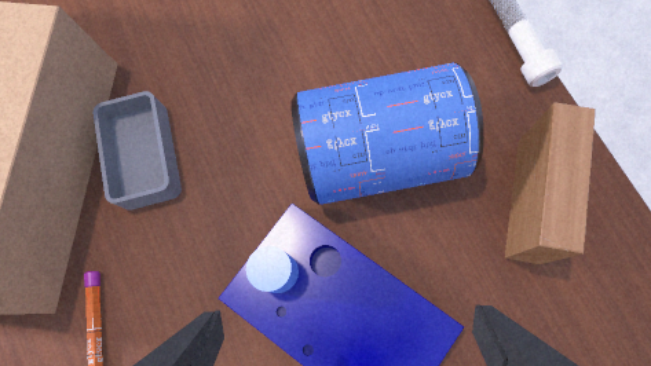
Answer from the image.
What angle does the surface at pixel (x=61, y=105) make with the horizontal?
90 degrees
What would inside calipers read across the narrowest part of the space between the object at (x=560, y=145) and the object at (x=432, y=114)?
3.5 centimetres
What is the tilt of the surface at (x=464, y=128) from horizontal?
30 degrees
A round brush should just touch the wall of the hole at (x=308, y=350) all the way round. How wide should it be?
0.7 centimetres
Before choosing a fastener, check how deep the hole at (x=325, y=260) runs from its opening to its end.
1.3 centimetres
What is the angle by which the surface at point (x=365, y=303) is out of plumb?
90 degrees
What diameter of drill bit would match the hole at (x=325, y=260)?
2.2 centimetres
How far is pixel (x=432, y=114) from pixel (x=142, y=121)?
22.4 centimetres
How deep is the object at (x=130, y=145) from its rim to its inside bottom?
1.8 centimetres
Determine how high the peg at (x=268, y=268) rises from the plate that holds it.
2.9 centimetres
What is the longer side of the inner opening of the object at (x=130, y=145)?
7.3 centimetres
